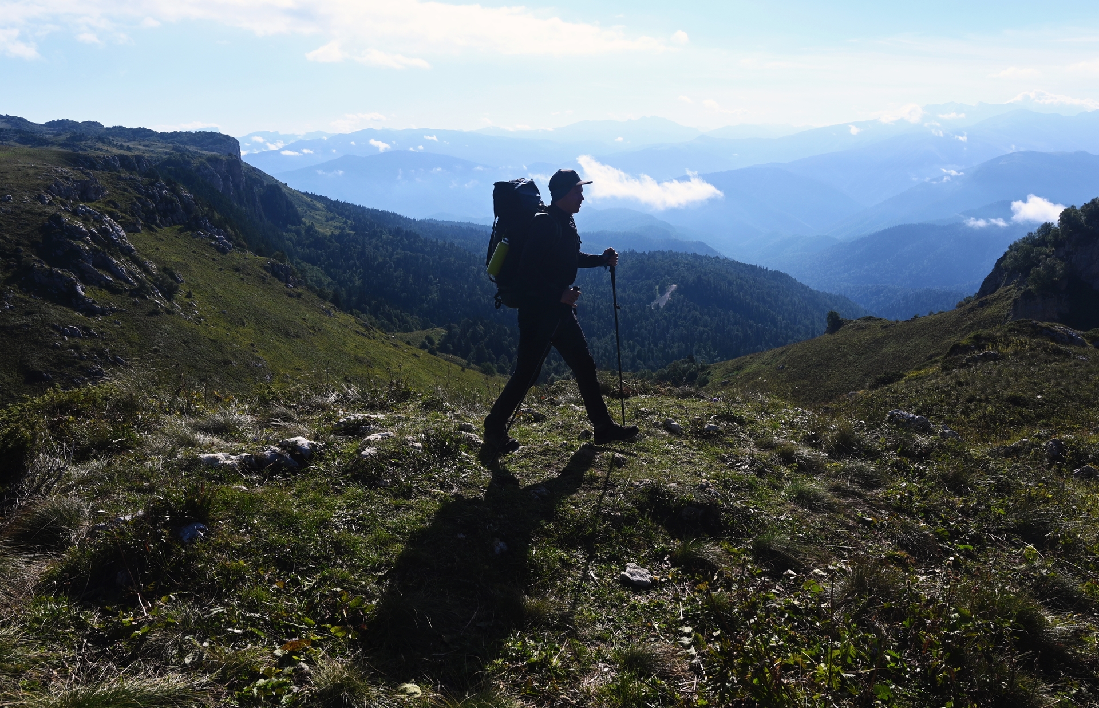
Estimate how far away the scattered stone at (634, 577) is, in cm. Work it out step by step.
Endpoints: (623, 570), (653, 585)
True size ≈ 29.1 cm
Size in pixels = √((653 - 623)² + (585 - 570)²) = 34 px
Focal length ≈ 520 px
Depth = focal length · true size / size in pixels = 520 · 29.1 / 34 = 445.1 cm
